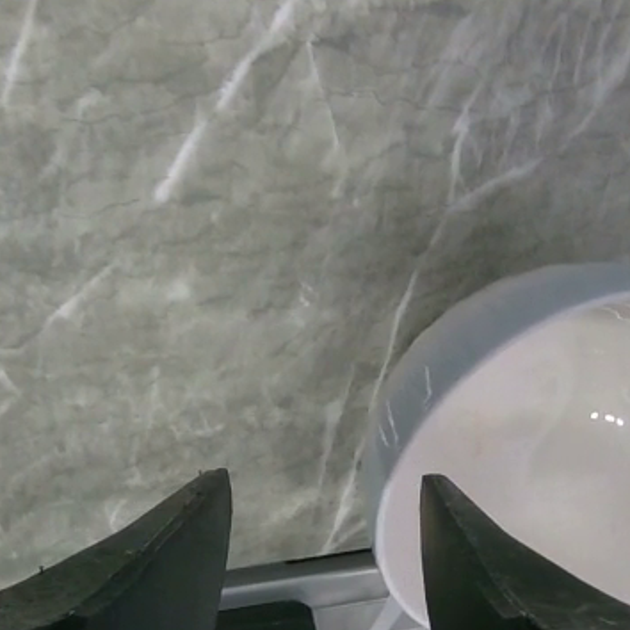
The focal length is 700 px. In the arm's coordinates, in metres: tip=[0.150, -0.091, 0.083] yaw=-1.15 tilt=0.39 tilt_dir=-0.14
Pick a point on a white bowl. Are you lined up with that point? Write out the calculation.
White bowl: pixel (604, 403)
Spot straight below the gripper: (277, 330)
Error right in the picture: about 0.100 m
Error up in the picture: about -0.025 m
Picture right, in the arm's axes = (cos(yaw), sin(yaw)) = (cos(-1.15), sin(-1.15)) = (0.408, -0.913)
Picture up, in the arm's axes = (-sin(yaw), cos(yaw)) = (0.913, 0.408)
Move = error right * picture right + error up * picture up = 0.100 * (0.408, -0.913) + (-0.025) * (0.913, 0.408) = (0.018, -0.102) m
Target = tip + move = (0.150, -0.091) + (0.018, -0.102) = (0.168, -0.193) m
Length of the move = sqrt(0.018^2 + (-0.102)^2) = 0.104 m
Lined up (within 0.02 m)? 0.104 >= 0.02, so no
